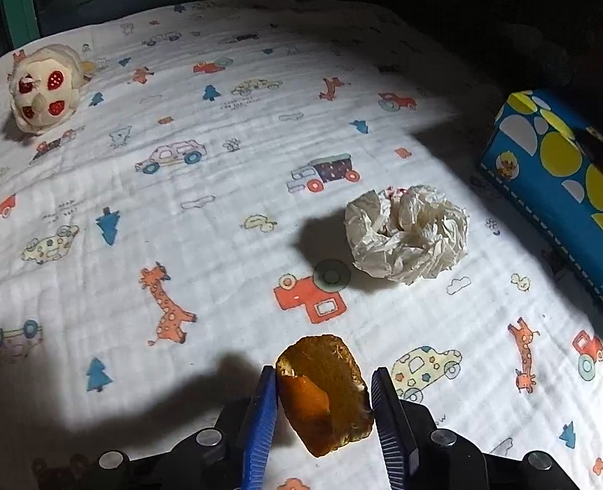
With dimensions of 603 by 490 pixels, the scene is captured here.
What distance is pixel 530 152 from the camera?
0.204 m

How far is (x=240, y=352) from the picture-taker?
0.522 ft

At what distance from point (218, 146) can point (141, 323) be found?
0.144 metres

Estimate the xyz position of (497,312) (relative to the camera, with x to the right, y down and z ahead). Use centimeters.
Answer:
(12.6, 4.0, 18.4)

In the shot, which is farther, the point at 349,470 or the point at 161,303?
the point at 161,303

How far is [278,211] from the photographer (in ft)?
0.695

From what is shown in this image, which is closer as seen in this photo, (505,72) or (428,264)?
(428,264)

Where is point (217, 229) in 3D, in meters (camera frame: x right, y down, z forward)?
(-0.052, -0.011, 0.200)

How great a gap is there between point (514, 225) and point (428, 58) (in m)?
0.318

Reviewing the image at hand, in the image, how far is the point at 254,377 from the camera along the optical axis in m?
0.153

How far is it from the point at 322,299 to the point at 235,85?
23.7 cm

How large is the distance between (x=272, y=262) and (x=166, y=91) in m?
0.228

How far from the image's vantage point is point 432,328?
0.175 m

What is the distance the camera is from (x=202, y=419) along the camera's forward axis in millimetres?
138

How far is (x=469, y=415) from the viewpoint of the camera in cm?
14.6

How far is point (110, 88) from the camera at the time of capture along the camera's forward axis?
0.965 ft

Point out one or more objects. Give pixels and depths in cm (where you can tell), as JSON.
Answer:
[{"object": "small plush toy", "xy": [46, 94]}, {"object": "crumpled white tissue", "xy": [407, 234], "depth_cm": 16.2}, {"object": "cartoon-print cloth", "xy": [162, 229], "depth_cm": 19.7}, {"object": "blue spotted box", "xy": [593, 207], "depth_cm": 17.2}]
